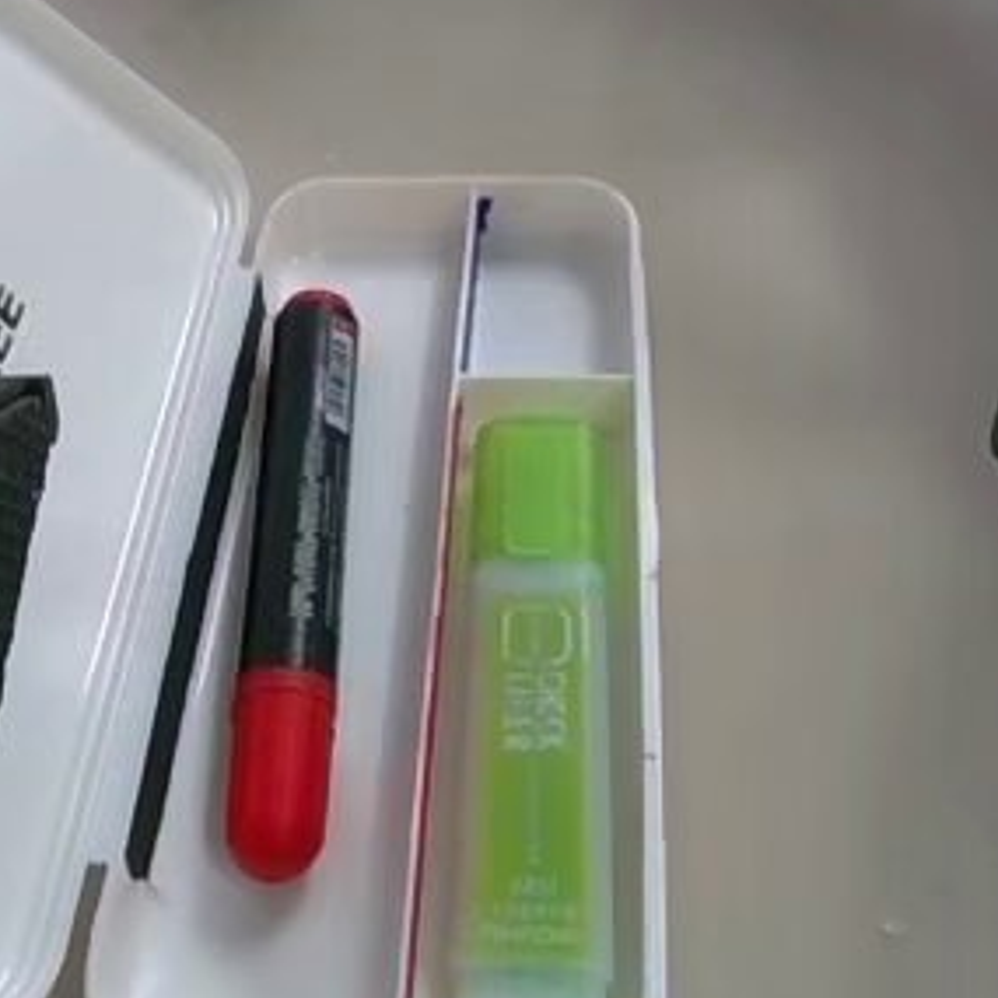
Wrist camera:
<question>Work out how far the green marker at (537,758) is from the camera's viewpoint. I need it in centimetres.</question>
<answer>23 centimetres</answer>
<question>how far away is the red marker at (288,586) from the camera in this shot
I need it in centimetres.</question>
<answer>25 centimetres</answer>
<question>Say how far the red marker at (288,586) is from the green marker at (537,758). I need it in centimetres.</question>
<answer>5 centimetres</answer>
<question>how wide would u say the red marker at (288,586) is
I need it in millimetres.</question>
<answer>16 millimetres</answer>
